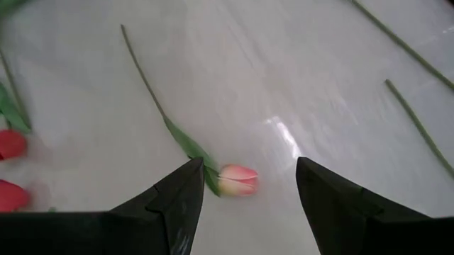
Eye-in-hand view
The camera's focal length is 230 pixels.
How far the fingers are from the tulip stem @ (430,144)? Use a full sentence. The tulip stem @ (430,144) sits 10.9 inches from the gripper's fingertips.
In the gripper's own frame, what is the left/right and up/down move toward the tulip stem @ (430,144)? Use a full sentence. The in-plane displacement from the gripper axis to the tulip stem @ (430,144) amounts to 8.9 inches right and 2.2 inches down.
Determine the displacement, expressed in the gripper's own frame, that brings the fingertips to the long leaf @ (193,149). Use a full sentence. In the end effector's own frame, reaching the long leaf @ (193,149) takes a move of 2.2 inches left, 2.7 inches down and 6.4 inches forward.
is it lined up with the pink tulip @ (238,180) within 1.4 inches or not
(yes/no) No.
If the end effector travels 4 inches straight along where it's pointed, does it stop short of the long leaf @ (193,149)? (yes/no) Yes.
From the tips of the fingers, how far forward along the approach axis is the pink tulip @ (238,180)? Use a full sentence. Ignoring sideways offset, the pink tulip @ (238,180) is ahead of the fingertips along the tool axis by 4.7 inches.
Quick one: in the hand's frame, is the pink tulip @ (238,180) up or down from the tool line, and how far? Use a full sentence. For the arm to point straight at the pink tulip @ (238,180), its up/down shift in the gripper frame is 3.3 inches down.
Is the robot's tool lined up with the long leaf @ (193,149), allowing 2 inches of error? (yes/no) No.
